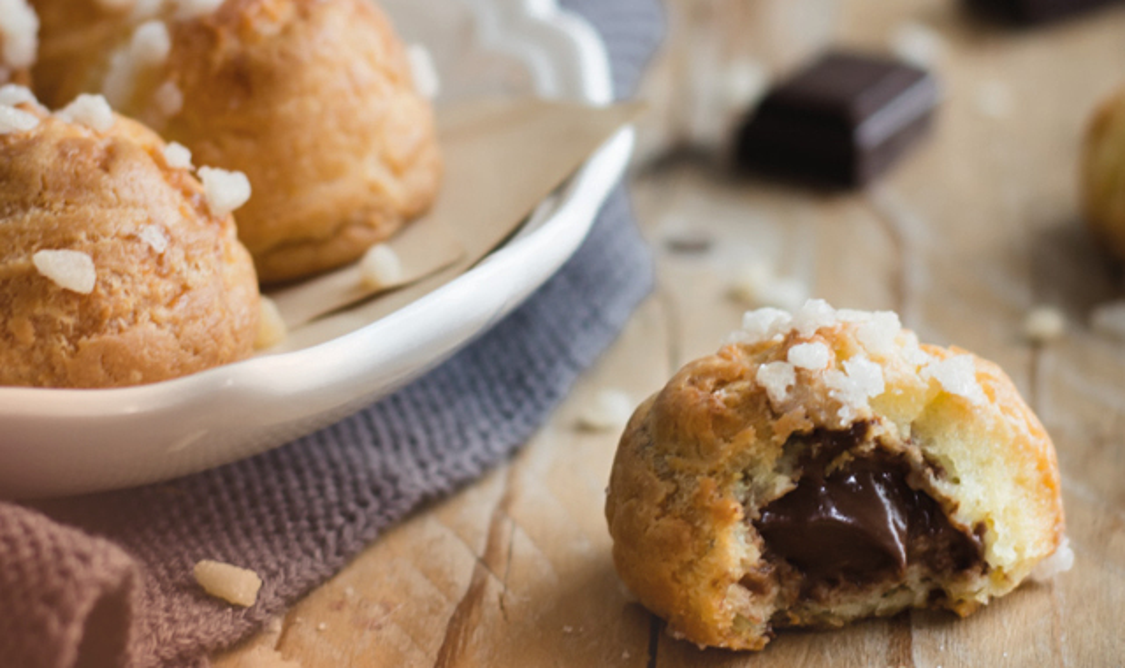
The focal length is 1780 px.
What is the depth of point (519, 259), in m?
0.19
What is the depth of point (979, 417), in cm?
17.2
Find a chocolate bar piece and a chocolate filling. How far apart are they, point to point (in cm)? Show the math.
Chocolate bar piece: at (839, 120), depth ≈ 27.5 cm
Chocolate filling: at (862, 519), depth ≈ 17.0 cm
Difference across the image ≈ 5.3 cm
Depth difference = 27.5 − 17.0 = 10.5 cm
Total distance = √(difference across the image² + depth difference²) = √(5.3² + 10.5²) = 11.8 cm
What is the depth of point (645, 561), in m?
0.17
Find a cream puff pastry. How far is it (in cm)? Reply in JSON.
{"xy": [828, 480], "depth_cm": 17.1}
